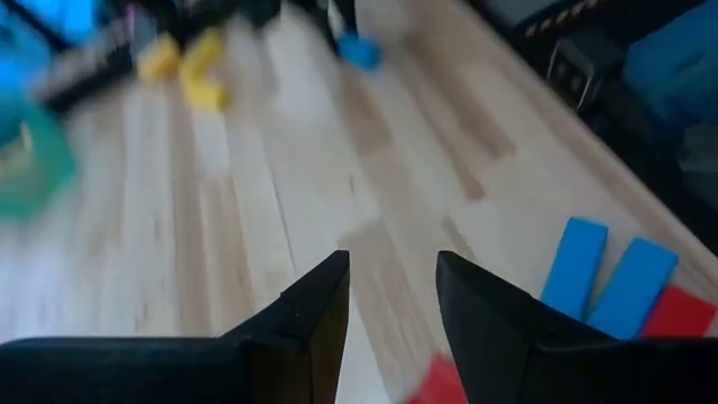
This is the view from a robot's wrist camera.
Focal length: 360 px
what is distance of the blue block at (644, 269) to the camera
Depth: 8.8 inches.
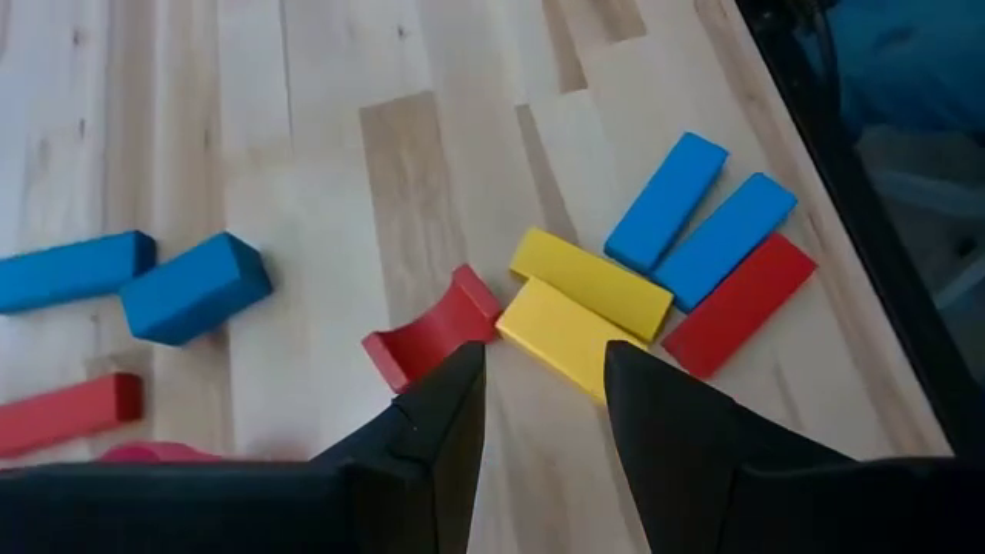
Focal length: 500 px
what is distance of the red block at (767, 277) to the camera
Depth: 8.8 inches.
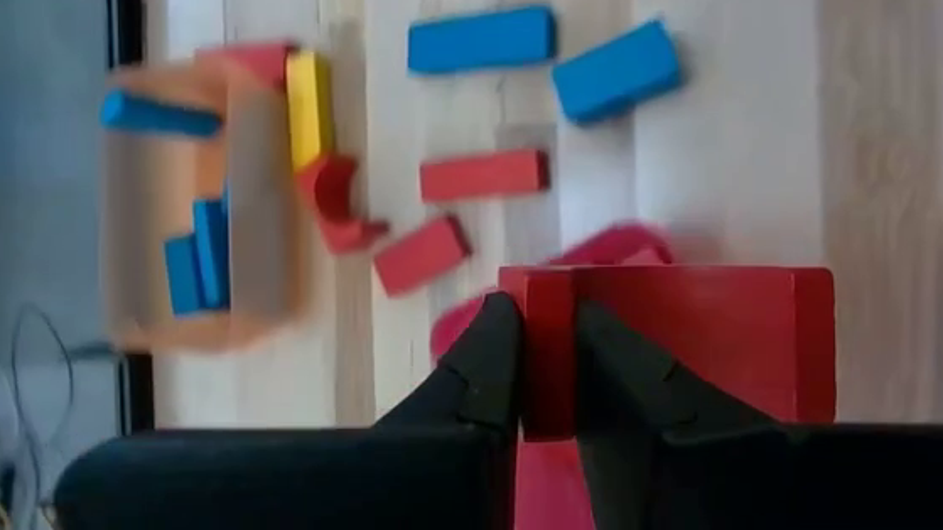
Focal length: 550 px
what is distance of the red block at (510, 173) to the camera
Depth: 12.2 inches.
